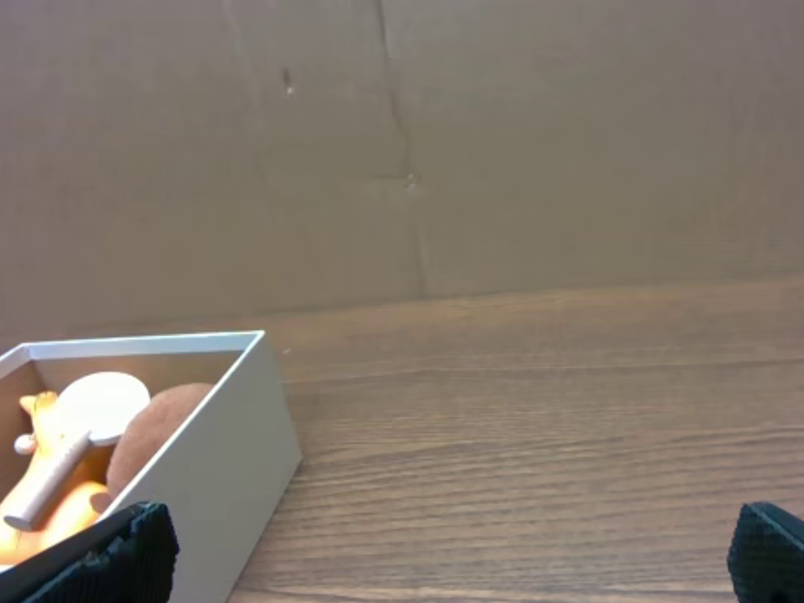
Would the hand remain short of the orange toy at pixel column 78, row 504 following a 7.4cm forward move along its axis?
yes

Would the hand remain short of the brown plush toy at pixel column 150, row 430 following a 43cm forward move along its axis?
no

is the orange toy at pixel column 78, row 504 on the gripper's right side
no

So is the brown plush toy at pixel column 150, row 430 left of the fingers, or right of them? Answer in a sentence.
In the photo, the brown plush toy at pixel column 150, row 430 is found to the left of the gripper.

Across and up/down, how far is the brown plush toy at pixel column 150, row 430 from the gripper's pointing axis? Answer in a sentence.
The alignment correction needed for the brown plush toy at pixel column 150, row 430 in the gripper's frame is 15.8cm to the left and 11.1cm down.

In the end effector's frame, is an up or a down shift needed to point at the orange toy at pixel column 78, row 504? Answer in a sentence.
For pointing at the orange toy at pixel column 78, row 504, the required vertical shift in the gripper's own frame is down.

